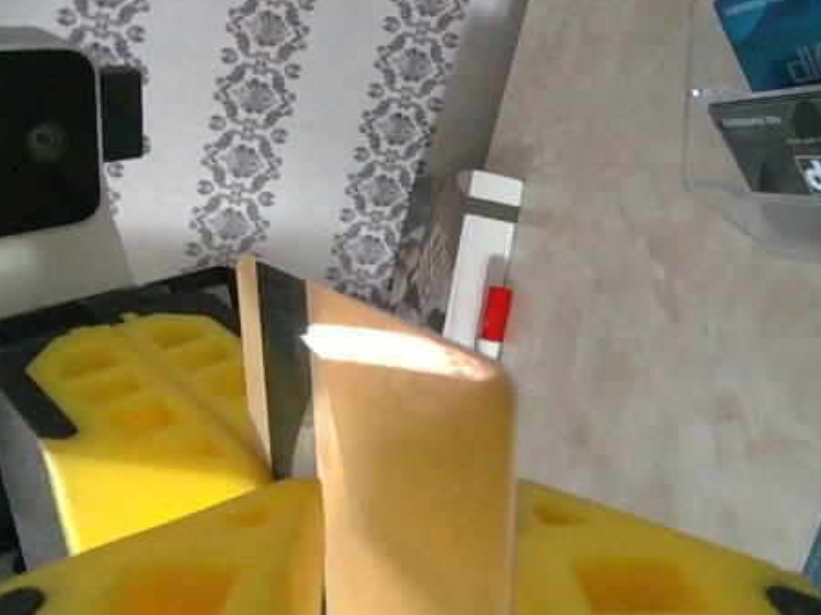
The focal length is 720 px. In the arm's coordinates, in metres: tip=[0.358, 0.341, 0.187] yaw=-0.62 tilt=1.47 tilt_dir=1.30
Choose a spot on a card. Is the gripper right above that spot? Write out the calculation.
Card: pixel (411, 418)
Going straight down, the gripper lands at: (406, 514)
Gap right in the image: about 0.015 m
Gap up in the image: about 0.005 m
Image right, in the arm's axes = (cos(yaw), sin(yaw)) = (cos(-0.62), sin(-0.62)) = (0.814, -0.581)
Image up, in the arm's axes = (-sin(yaw), cos(yaw)) = (0.581, 0.814)
Move = gap right * image right + gap up * image up = 0.015 * (0.814, -0.581) + 0.005 * (0.581, 0.814) = (0.015, -0.005) m
Target = tip + move = (0.358, 0.341) + (0.015, -0.005) = (0.373, 0.336) m
Distance to move = sqrt(0.015^2 + (-0.005)^2) = 0.016 m
Lined up (within 0.02 m)? 0.016 < 0.02, so yes
